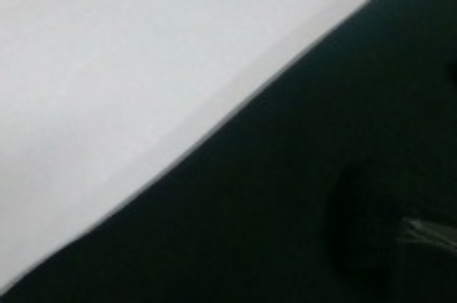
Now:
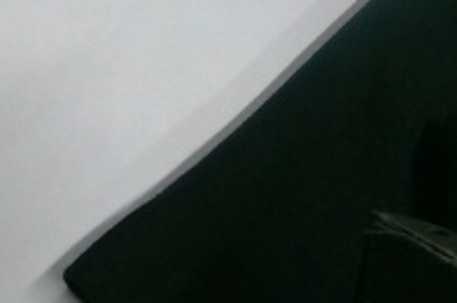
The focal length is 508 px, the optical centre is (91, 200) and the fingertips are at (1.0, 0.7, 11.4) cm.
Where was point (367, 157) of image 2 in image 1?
[281, 199]
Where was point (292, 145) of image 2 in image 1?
[212, 190]
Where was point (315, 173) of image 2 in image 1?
[232, 214]
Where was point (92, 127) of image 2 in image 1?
[37, 178]
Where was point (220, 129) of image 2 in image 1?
[150, 178]
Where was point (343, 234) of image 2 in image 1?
[255, 266]
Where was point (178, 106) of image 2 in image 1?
[114, 158]
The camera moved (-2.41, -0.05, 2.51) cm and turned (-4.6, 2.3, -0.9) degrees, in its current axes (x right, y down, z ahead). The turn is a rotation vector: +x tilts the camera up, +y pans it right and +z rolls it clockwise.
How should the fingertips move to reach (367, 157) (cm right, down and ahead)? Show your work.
Same point in image 1: (281, 199)
Lens distortion: small
Corrected for the turn = (281, 199) rotated by (4.6, -2.3, 0.9) degrees = (259, 161)
Shift in x = 259 - 367 = -108 px
Pixels from centre = 259 - 91 = 168 px
Depth = (focal length · move right - pixels from centre · move ahead) / shift = (508 · (-2.41) - 168 · 2.51) / (-108) = (-1224.28 - 421.68) / (-108) = -1645.96 / (-108) = 15.2 cm
Right of the camera = (x - centre x) · depth / focal length = (367 - 91) · 15.2 / 508 = 8.3 cm
Down from the camera = (y - centre y) · depth / focal length = (157 - 200) · 15.2 / 508 = -1.3 cm
Offset = (right, down, depth) - fingertips = (8.3, -1.3, 15.2) - (1.0, 0.7, 11.4) = (7.3, -2.0, 3.8) cm
Would closing now pinch that exact spot? no
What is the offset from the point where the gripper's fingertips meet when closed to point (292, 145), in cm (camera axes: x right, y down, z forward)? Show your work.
Same point in image 1: (212, 190)
Lens distortion: small
Corrected for the turn = (212, 190) rotated by (4.6, -2.3, 0.9) degrees = (192, 151)
Shift in x = 192 - 292 = -100 px
Pixels from centre = 192 - 91 = 101 px
Depth = (focal length · move right - pixels from centre · move ahead) / shift = (508 · (-2.41) - 101 · 2.51) / (-100) = (-1224.28 - 253.51) / (-100) = -1477.79 / (-100) = 14.8 cm
Right of the camera = (x - centre x) · depth / focal length = (292 - 91) · 14.8 / 508 = 5.9 cm
Down from the camera = (y - centre y) · depth / focal length = (145 - 200) · 14.8 / 508 = -1.6 cm
Offset = (right, down, depth) - fingertips = (5.9, -1.6, 14.8) - (1.0, 0.7, 11.4) = (4.9, -2.3, 3.4) cm
Would closing now pinch that exact spot? no
